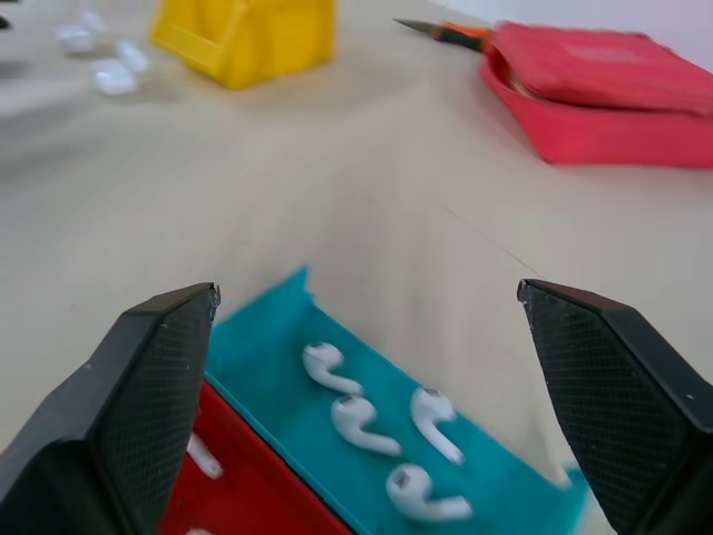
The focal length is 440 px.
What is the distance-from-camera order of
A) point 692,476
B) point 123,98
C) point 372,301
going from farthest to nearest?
point 123,98 > point 372,301 > point 692,476

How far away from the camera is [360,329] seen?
23.1cm

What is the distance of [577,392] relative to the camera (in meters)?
0.078

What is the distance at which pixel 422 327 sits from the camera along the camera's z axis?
0.774ft

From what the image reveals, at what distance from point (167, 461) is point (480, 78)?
20.59 inches

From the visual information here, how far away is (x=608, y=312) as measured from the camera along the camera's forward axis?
2.88 inches

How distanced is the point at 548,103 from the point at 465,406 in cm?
30.8

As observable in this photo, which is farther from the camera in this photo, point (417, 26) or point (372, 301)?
point (417, 26)

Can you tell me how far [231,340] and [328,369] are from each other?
0.045 metres

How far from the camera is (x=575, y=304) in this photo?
0.260 feet

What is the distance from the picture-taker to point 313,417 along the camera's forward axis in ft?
0.620

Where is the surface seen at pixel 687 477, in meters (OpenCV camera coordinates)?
(0.044, 0.027, 0.057)

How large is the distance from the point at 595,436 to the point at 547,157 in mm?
362

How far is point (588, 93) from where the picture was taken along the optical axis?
1.252 feet

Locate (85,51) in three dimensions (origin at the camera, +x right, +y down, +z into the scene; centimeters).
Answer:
(-27.6, -22.6, 45.7)

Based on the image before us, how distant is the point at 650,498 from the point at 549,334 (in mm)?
34

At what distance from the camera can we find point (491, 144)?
0.389 m

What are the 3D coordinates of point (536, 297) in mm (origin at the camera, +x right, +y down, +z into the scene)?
(41, 6, 96)

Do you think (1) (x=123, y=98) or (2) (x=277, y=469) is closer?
(2) (x=277, y=469)

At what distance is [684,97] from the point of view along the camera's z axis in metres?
0.373

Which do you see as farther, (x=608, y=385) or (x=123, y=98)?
(x=123, y=98)

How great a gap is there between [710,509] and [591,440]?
0.019 m

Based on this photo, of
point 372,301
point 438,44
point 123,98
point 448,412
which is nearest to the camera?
point 448,412
